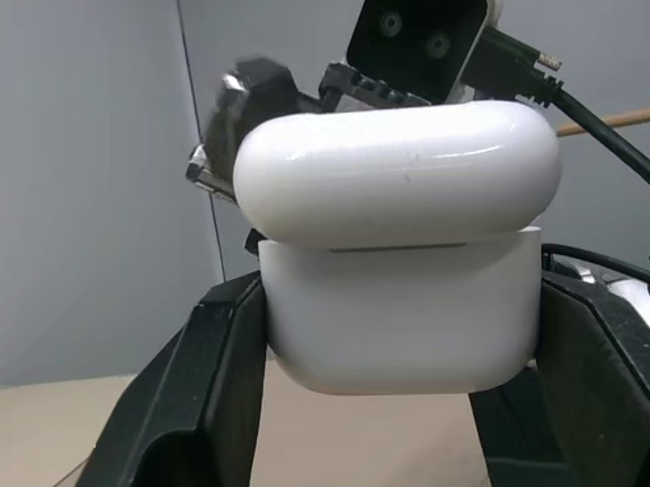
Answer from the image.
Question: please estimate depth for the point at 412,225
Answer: Looks like 0.076 m.

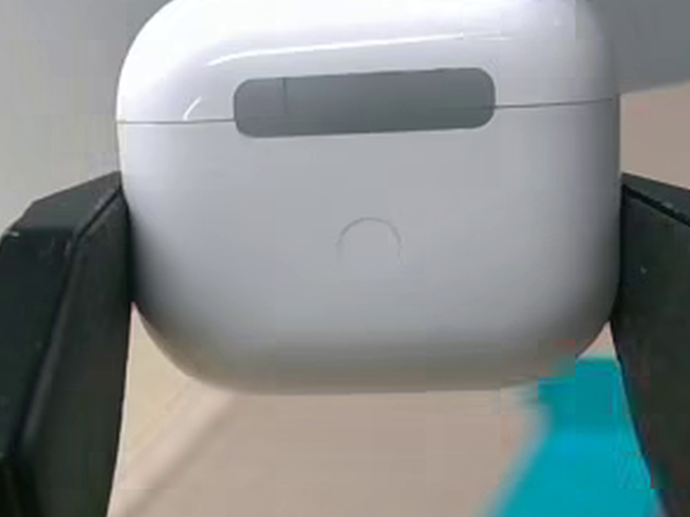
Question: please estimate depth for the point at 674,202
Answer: Looks like 0.086 m.

